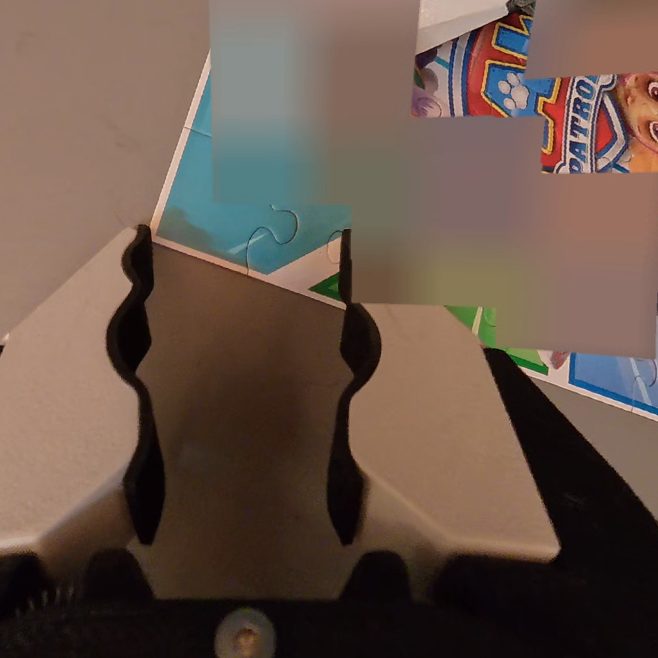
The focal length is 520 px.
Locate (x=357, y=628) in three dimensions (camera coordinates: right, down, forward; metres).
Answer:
(0.002, 0.029, 0.055)

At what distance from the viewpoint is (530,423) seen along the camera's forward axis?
0.09 m

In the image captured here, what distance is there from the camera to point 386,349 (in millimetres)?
96

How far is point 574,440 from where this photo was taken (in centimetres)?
8.4

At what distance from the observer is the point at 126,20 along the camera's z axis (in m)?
0.15

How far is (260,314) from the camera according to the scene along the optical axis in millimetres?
160

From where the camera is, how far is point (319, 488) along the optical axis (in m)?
0.16

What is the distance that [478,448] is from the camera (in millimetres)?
80

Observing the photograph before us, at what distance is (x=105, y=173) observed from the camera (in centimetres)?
14.1

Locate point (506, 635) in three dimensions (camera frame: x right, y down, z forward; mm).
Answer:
(16, 30, 57)

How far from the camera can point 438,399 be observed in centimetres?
8.7
